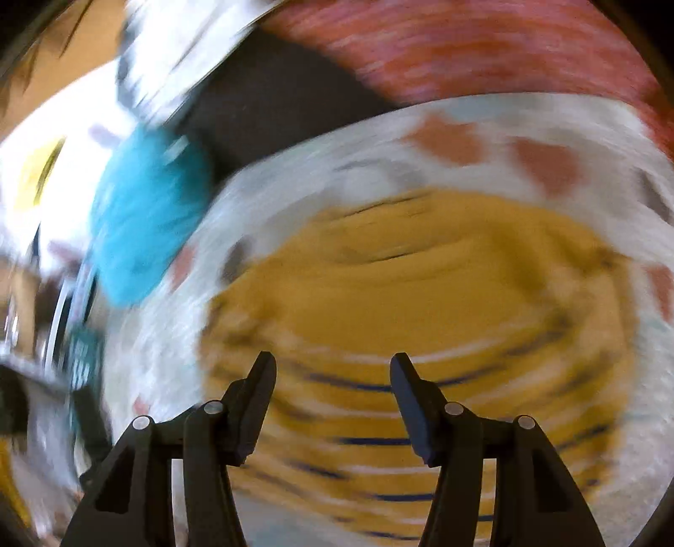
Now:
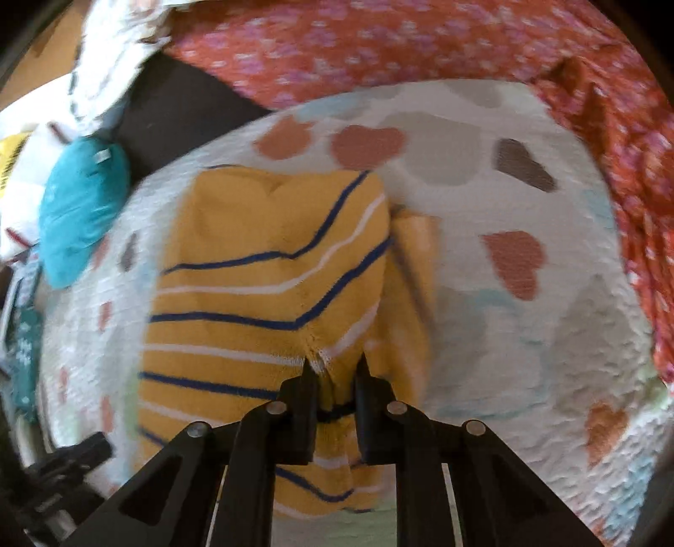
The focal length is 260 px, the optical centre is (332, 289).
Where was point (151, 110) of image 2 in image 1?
[245, 93]
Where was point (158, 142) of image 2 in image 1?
[252, 132]
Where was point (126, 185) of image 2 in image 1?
[210, 182]
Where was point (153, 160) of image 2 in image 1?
[247, 151]
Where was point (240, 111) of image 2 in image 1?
[368, 100]
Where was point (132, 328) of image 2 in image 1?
hidden
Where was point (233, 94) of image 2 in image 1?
[360, 80]
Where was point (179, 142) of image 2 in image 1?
[282, 133]
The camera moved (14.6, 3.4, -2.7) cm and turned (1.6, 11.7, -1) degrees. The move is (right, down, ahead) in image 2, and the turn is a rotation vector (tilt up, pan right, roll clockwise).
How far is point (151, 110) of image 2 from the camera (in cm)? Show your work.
Same point in image 1: (245, 93)
Lens distortion: too large to triangulate
Depth: about 30.2 cm
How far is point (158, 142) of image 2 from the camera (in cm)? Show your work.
Same point in image 1: (252, 132)
Lens distortion: too large to triangulate
Depth: about 37.0 cm
